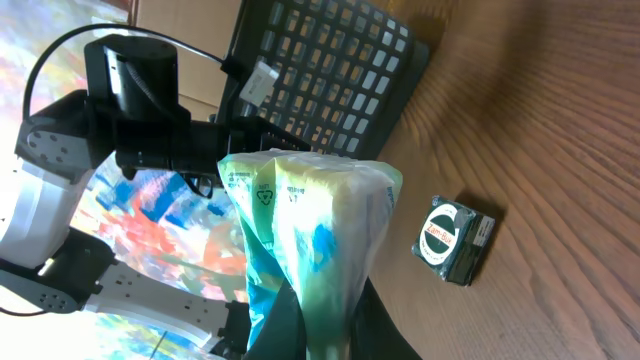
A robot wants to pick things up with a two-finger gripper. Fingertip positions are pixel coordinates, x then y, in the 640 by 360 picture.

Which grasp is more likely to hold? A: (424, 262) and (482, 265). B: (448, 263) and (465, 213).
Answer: A

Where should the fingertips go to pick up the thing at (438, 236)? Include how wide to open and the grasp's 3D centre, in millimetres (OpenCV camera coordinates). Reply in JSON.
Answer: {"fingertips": [[439, 280], [474, 196]], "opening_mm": 84, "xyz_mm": [127, 55, 294]}

